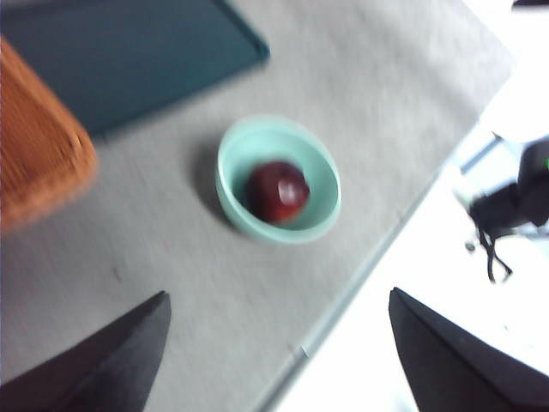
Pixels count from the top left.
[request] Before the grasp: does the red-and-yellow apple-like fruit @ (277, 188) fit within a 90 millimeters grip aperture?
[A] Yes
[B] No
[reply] [A] Yes
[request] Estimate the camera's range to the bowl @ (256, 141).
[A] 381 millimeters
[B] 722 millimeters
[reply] [A] 381 millimeters
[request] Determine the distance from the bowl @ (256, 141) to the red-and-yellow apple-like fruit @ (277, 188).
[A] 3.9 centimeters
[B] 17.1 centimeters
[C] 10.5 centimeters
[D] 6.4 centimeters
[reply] [D] 6.4 centimeters
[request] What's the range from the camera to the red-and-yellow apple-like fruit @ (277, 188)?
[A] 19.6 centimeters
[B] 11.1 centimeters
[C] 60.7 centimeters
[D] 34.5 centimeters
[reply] [D] 34.5 centimeters
